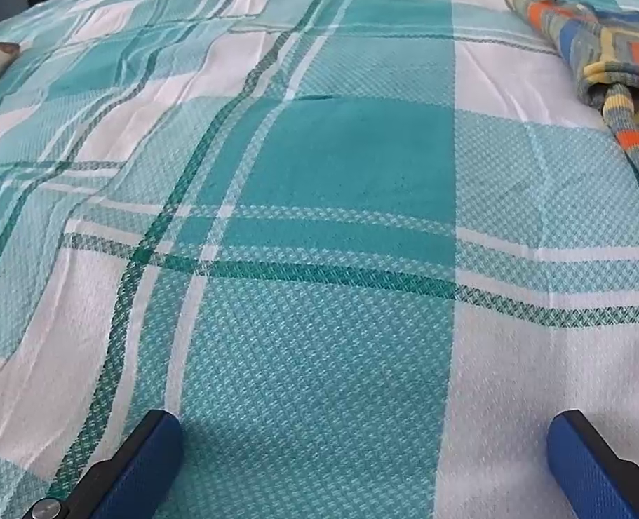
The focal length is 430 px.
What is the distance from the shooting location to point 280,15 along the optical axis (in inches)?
10.08

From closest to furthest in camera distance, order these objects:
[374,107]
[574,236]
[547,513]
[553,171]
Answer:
1. [547,513]
2. [574,236]
3. [553,171]
4. [374,107]

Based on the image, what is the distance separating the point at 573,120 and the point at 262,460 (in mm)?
176

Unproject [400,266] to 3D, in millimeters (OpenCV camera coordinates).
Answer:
(21, 2, 110)

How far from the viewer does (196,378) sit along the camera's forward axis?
0.100 metres

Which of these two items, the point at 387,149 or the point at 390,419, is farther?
the point at 387,149

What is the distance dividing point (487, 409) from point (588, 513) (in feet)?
0.112

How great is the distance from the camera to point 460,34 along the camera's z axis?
21.7cm

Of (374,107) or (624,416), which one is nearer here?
(624,416)

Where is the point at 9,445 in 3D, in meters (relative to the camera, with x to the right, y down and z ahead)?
(-0.083, 0.046, 0.084)

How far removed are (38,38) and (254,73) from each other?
36.4 centimetres

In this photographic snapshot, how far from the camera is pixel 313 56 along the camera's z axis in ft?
0.670

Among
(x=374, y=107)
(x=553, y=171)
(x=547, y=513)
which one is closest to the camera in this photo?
(x=547, y=513)

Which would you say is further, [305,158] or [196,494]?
[305,158]

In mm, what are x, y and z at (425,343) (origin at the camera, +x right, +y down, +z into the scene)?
(25, 19, 97)

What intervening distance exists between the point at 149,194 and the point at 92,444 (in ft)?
0.283

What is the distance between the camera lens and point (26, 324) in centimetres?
11.0

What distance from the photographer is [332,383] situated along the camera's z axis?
3.75 inches

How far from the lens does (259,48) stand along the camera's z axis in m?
0.217

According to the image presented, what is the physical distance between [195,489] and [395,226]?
3.42 inches

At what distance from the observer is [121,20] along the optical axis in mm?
303

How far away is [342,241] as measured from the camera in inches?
4.65

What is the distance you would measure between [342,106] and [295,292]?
0.096 meters
